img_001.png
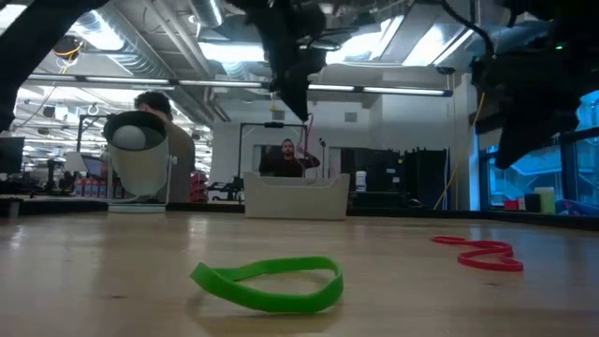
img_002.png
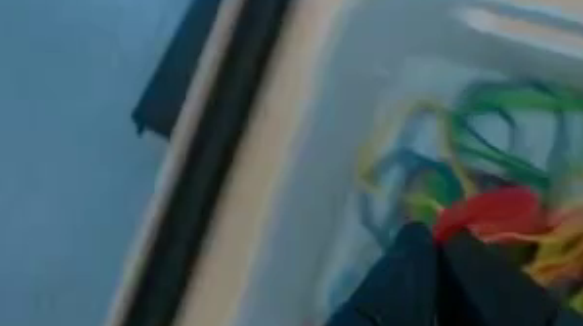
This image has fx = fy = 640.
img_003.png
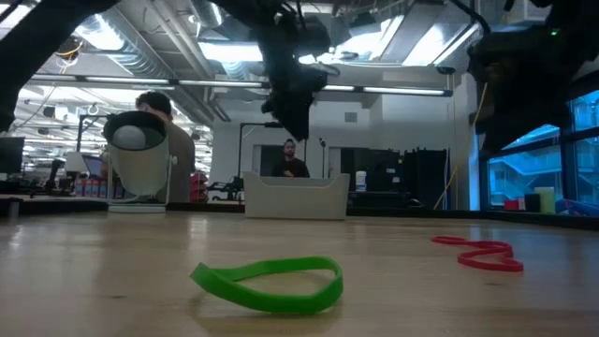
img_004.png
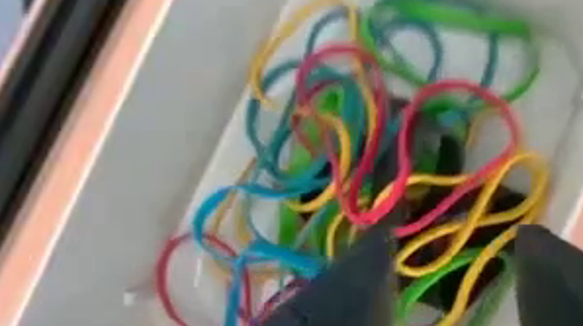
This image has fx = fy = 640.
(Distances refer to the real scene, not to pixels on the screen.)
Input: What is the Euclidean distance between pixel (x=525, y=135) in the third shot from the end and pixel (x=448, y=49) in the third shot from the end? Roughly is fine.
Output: approx 5 cm
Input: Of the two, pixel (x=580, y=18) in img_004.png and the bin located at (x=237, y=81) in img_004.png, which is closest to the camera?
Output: Pixel (x=580, y=18) in img_004.png is the nearer one.
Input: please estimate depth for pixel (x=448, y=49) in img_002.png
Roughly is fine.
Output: The camera is 28 cm from pixel (x=448, y=49) in img_002.png.
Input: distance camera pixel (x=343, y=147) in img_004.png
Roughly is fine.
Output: The camera is 22 cm from pixel (x=343, y=147) in img_004.png.
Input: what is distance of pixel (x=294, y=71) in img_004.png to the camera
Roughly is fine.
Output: The camera is 25 cm from pixel (x=294, y=71) in img_004.png.
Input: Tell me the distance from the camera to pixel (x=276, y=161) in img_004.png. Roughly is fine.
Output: It's roughly 24 cm from the lens.
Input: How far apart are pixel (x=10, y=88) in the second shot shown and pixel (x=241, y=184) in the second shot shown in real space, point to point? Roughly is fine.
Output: Approximately 100 cm.
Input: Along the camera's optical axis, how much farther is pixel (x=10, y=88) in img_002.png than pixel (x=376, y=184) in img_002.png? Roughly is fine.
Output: Pixel (x=10, y=88) in img_002.png is 90 cm farther back.
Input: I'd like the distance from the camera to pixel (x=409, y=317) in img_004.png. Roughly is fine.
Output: I'd estimate 24 cm.
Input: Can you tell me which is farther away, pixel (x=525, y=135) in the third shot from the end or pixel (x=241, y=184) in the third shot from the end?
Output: It's pixel (x=241, y=184) in the third shot from the end.
